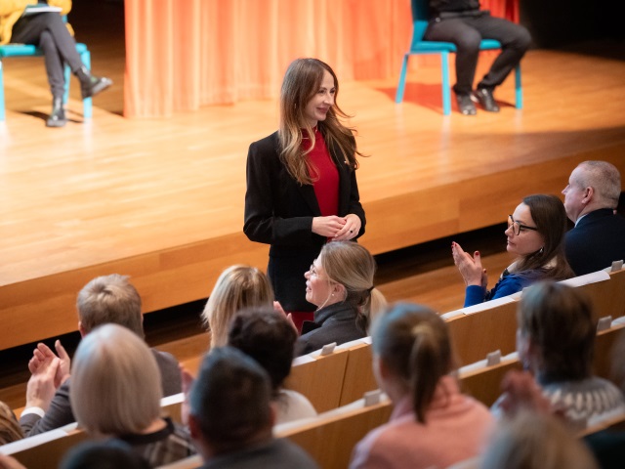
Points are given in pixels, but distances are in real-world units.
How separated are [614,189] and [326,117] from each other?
1.12 metres

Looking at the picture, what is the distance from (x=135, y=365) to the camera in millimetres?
3265

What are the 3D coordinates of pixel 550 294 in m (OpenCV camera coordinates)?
(0.47, 0.12, 3.53)

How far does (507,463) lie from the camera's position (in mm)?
2443

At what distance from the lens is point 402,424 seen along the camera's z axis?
10.4 feet

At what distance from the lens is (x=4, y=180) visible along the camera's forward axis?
8.47m

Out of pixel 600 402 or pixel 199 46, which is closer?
pixel 600 402

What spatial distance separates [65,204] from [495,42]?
3.80 m

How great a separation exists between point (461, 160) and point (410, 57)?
3.82 meters

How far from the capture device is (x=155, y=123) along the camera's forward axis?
33.5 feet

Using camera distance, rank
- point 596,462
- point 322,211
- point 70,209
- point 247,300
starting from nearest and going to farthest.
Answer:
point 596,462
point 247,300
point 322,211
point 70,209

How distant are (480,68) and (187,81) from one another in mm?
2844

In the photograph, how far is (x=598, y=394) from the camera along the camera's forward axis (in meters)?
3.40

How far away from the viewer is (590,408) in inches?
133

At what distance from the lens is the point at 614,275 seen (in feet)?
17.1

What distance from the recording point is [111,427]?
3234 millimetres

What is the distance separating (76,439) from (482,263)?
17.1 feet

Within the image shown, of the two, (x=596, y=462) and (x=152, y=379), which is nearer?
(x=596, y=462)

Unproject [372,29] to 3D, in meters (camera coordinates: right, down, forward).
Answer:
(0.41, -1.39, 12.13)

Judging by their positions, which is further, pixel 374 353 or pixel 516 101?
pixel 516 101

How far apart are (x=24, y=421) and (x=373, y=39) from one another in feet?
25.9

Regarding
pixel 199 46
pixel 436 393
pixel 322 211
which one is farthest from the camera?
pixel 199 46

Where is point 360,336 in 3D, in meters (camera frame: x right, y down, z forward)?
(0.13, 0.28, 4.93)
